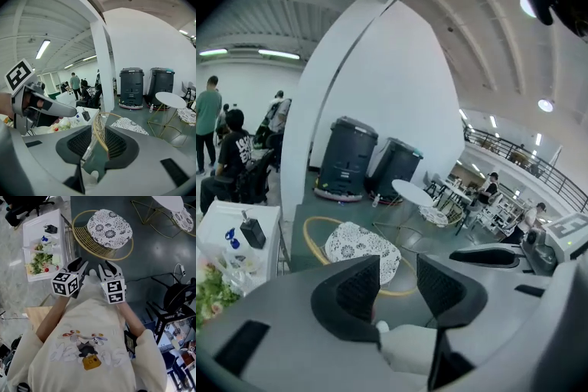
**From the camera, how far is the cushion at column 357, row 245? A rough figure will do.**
0.6 metres

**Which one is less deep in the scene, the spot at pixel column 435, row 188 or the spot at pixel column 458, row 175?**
The spot at pixel column 435, row 188

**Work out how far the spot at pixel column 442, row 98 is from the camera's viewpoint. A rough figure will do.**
2.0 metres

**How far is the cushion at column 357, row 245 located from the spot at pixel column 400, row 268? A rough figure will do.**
0.7 metres

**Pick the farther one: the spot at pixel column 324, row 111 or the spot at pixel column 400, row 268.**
The spot at pixel column 324, row 111

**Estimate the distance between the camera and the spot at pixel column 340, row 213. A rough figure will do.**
1.4 metres

